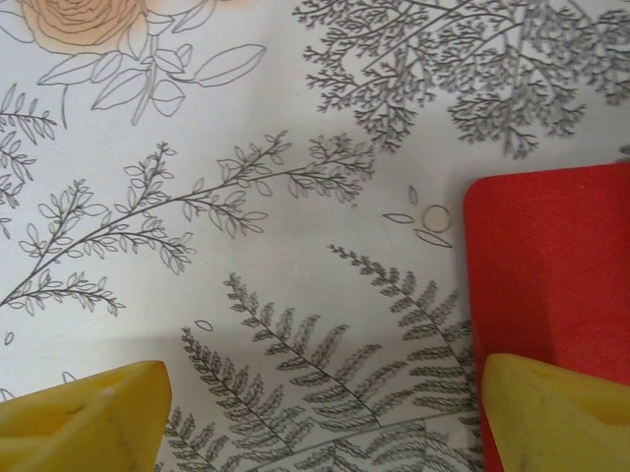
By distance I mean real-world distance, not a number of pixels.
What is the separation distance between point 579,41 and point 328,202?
0.074 m

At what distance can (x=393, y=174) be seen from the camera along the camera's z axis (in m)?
0.099

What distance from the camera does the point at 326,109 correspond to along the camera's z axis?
100 mm

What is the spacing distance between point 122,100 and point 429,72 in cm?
8.3

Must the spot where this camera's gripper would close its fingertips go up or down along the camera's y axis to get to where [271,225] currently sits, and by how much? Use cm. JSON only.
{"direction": "up", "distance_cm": 3.7}

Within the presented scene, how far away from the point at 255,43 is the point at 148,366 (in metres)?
0.085

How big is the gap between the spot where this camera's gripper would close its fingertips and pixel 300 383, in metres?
0.013

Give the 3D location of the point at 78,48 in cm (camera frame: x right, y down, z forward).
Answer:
(-6.6, -5.2, 10.5)

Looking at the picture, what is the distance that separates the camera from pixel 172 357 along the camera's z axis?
0.106 metres

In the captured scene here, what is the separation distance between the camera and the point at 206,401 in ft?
0.345

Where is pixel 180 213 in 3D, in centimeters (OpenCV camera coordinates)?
(-3.7, -0.6, 10.4)

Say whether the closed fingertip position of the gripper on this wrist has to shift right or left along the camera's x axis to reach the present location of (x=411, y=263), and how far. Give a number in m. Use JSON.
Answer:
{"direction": "right", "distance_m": 0.022}

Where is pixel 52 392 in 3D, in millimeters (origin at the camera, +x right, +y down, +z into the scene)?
(-52, 31, 75)

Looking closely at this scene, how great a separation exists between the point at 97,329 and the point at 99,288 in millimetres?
12

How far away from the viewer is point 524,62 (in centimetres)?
9.6

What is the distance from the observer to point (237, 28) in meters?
0.101

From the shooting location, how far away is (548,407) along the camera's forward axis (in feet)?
0.224

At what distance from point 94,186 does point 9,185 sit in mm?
26

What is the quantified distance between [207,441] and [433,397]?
0.063 m

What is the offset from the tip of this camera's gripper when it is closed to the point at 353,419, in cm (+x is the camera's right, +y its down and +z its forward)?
(0.8, 1.5, 0.8)

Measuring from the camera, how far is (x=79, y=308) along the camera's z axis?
107 millimetres

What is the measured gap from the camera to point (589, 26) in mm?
94
